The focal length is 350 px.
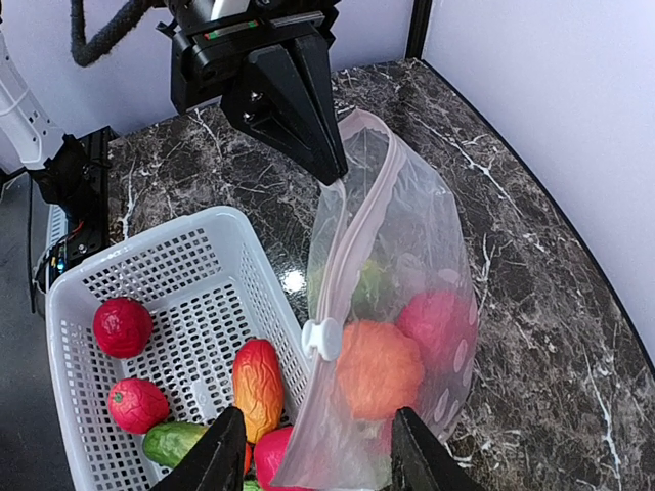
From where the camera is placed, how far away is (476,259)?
1.516 ft

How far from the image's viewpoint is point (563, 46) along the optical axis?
1.296 feet

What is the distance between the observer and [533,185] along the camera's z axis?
53.1 cm

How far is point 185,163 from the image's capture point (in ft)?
1.81

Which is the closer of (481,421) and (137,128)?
(481,421)

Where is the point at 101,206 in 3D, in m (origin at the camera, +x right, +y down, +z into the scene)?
(-0.360, -0.067, 0.507)

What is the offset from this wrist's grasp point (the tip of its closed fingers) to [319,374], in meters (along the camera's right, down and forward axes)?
(0.000, -0.006, 0.026)

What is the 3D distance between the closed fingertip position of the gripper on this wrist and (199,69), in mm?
156

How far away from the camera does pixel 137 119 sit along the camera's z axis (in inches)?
25.35

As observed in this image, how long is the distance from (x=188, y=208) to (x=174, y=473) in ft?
1.60

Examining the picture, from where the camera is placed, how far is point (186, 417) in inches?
13.94

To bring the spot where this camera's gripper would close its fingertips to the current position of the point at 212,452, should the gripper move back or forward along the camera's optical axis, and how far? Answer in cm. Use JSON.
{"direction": "back", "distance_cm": 2.6}

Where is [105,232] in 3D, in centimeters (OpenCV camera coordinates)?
(-33.3, -2.1, 48.2)

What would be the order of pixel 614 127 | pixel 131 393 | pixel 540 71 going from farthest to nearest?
1. pixel 540 71
2. pixel 614 127
3. pixel 131 393

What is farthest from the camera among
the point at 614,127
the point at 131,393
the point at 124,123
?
the point at 124,123

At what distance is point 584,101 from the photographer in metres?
0.40

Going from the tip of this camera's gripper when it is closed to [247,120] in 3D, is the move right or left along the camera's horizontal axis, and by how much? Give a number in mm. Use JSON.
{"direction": "left", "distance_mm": 41}

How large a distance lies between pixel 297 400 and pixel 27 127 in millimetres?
467

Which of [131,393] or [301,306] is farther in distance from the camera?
[301,306]

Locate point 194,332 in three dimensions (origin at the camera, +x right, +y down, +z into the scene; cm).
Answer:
(-15.1, 10.6, 40.5)

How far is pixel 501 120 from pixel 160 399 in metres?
0.72

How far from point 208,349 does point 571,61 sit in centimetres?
66.9

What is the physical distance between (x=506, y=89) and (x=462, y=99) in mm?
110

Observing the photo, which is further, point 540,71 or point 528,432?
point 540,71

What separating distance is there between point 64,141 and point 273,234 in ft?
1.09

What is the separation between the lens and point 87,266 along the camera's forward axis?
0.34 m

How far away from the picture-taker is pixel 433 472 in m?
0.06
